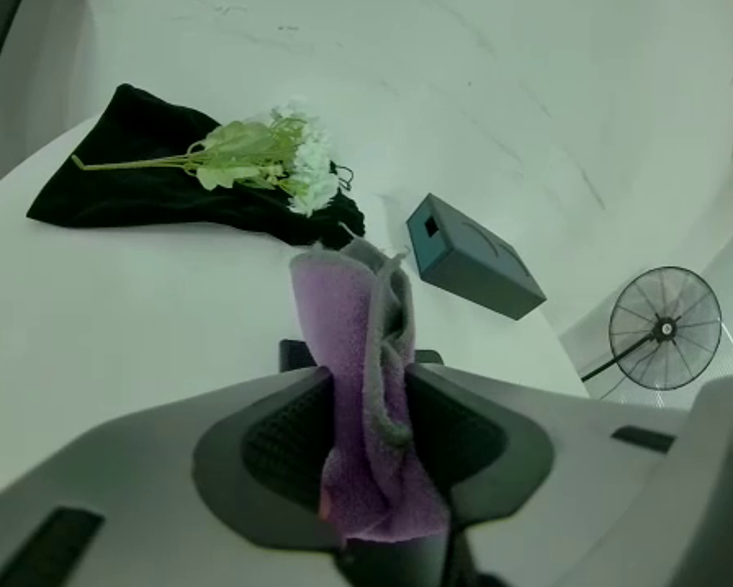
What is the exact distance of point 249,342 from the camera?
0.167 meters

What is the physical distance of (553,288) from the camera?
93.7 centimetres

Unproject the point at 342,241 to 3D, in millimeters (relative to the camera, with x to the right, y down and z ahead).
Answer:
(-25, -55, 254)

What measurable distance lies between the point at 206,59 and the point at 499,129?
1.607ft

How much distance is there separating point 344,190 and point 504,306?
13.23 inches

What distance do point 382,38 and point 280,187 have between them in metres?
0.252

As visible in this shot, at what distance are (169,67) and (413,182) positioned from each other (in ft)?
1.436

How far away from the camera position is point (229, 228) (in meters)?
0.211

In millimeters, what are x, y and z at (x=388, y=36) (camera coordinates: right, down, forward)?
(31, -338, 220)

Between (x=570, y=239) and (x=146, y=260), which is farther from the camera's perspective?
(x=570, y=239)

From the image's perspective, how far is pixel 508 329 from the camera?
0.390m

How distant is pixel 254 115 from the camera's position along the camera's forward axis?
0.909ft

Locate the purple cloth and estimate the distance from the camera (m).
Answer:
(362, 370), 0.098 m

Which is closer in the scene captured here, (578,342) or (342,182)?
(342,182)

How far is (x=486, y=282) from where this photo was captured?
0.346m

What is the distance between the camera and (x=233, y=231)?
0.211 m

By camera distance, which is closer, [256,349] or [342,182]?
[256,349]

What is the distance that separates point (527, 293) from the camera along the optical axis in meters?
0.371
